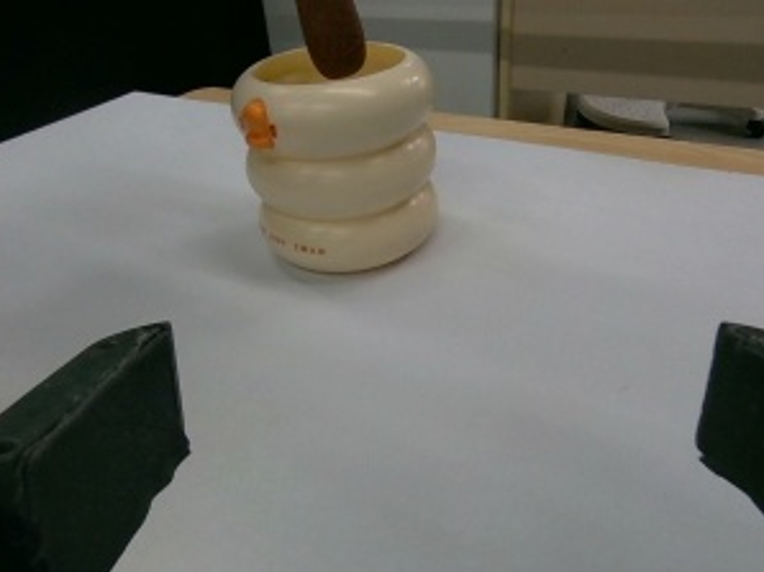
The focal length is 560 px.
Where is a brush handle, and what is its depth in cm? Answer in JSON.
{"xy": [329, 34], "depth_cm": 26.0}
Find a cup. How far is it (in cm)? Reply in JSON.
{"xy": [342, 155], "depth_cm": 26.1}
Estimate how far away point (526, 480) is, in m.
0.193
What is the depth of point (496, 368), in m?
0.237
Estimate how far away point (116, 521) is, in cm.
7.2
